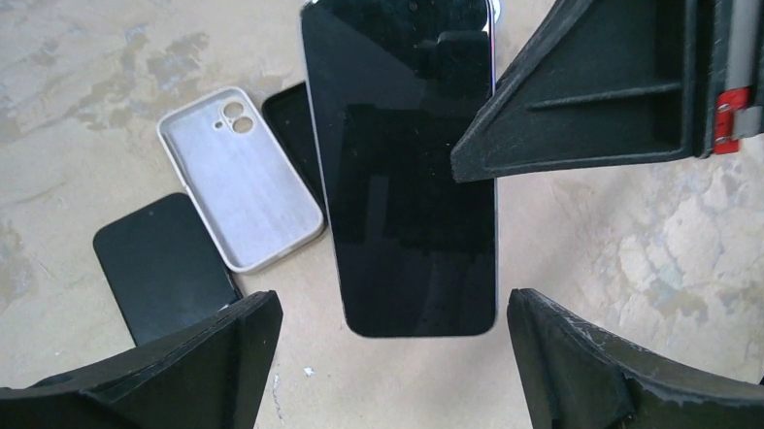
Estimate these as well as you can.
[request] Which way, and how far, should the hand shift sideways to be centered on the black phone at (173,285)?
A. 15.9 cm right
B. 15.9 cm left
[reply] B
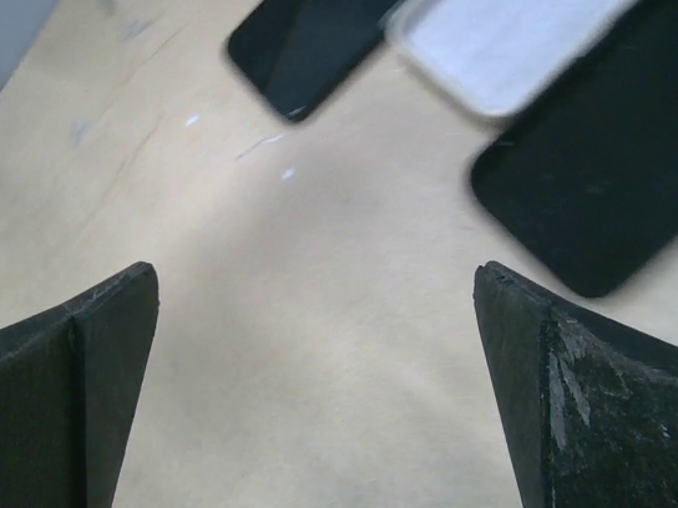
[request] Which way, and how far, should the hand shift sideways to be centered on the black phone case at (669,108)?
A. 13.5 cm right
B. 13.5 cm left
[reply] A
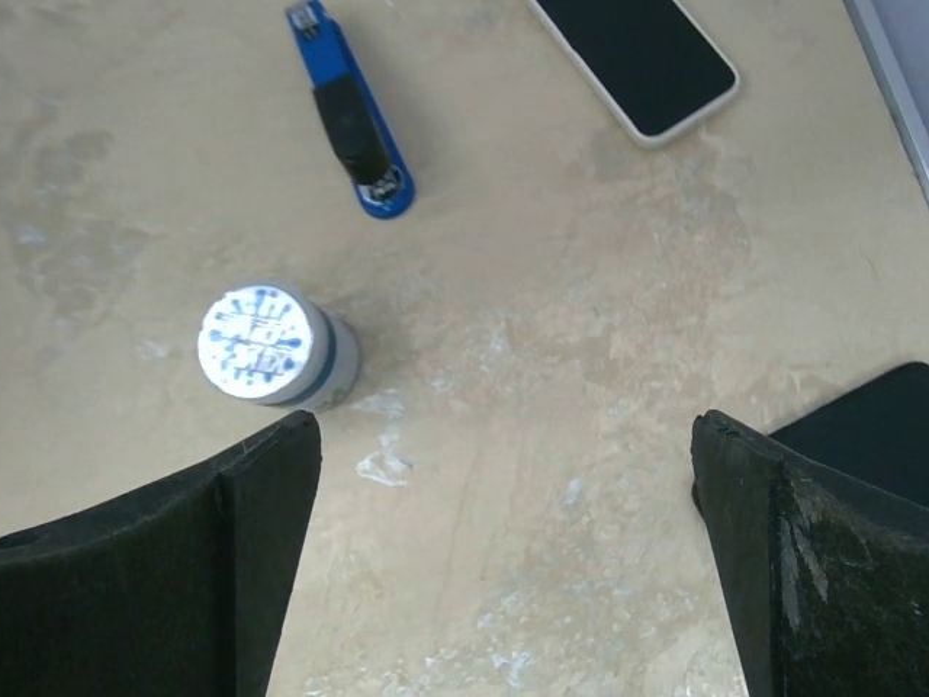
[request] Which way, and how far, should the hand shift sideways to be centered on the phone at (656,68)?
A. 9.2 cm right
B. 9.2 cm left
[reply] A
